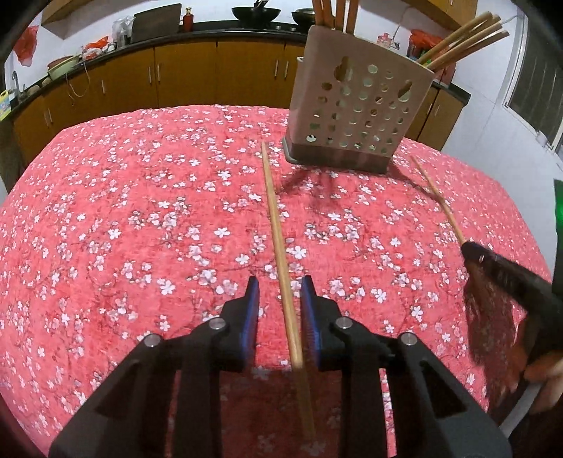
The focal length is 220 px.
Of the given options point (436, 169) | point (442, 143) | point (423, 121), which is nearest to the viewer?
point (436, 169)

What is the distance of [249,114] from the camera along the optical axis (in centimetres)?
28.0

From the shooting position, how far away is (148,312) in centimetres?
10.8

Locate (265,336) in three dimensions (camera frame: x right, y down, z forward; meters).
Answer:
(-0.008, 0.061, 0.113)

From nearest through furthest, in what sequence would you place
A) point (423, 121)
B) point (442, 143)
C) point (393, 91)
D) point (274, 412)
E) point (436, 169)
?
point (274, 412) < point (393, 91) < point (436, 169) < point (423, 121) < point (442, 143)

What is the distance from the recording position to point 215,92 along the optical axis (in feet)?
3.448

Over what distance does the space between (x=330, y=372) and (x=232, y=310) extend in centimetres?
7.1

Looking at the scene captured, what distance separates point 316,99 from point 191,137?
15.3 cm

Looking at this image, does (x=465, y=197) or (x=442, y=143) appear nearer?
(x=465, y=197)

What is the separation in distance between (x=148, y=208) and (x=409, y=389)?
7.81 inches

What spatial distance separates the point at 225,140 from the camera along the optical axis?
0.760 ft

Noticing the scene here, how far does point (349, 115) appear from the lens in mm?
177

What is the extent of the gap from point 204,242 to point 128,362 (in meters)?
0.103

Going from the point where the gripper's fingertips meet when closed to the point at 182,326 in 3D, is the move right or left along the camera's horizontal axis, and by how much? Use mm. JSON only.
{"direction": "left", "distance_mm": 57}

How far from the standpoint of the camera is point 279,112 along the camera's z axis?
0.980ft

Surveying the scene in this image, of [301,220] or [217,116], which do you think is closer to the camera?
[301,220]

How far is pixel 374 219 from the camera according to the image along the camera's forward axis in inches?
7.24

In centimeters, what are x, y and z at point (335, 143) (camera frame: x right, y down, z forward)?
(5.6, -8.9, 20.4)

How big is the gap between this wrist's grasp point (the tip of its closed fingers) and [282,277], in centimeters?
0.9

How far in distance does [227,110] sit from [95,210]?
232 millimetres

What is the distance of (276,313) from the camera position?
123mm

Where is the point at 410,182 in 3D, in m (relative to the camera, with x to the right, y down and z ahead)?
(0.170, -0.062, 0.242)

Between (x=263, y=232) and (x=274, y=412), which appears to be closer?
(x=274, y=412)

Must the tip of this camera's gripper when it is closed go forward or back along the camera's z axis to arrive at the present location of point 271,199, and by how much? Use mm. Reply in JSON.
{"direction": "forward", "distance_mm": 50}

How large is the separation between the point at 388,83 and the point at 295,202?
145 millimetres

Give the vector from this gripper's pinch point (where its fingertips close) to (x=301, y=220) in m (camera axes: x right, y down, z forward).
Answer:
(0.017, -0.042, 0.040)

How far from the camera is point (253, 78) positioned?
102.0 centimetres
